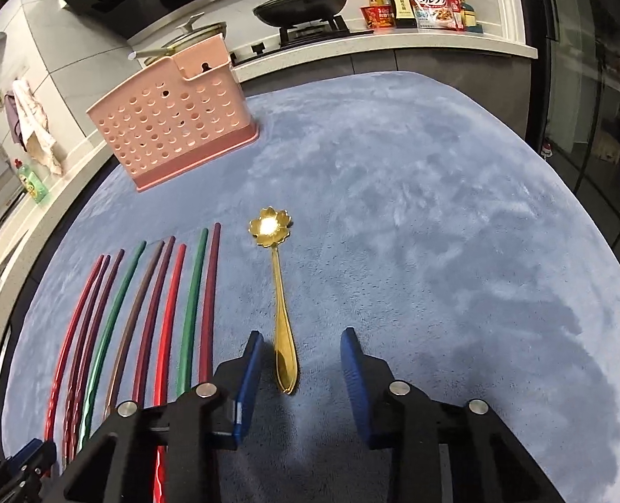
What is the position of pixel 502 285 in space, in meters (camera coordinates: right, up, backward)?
(0.102, -0.016, -0.116)

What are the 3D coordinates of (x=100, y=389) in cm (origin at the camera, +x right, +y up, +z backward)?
(-14.8, -9.4, -12.8)

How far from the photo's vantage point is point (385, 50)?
532 mm

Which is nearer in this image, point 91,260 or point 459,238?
point 459,238

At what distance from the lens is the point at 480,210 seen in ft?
0.496

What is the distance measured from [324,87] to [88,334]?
473mm

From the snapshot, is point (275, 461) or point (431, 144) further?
point (431, 144)

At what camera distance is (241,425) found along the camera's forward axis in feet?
0.207

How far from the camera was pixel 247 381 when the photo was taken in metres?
0.081

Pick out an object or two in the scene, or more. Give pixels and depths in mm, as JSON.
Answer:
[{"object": "gold spoon", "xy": [280, 310], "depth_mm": 139}, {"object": "pink holder", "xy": [170, 128], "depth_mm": 259}]

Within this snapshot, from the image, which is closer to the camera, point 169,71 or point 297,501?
point 297,501

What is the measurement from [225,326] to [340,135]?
0.687ft

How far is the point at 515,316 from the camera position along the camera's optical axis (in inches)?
4.06

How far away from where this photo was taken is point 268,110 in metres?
0.375

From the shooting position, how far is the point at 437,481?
0.121 feet

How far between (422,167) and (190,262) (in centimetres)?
19.1

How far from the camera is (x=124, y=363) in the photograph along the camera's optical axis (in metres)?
0.138

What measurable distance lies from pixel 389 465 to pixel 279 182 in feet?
0.683
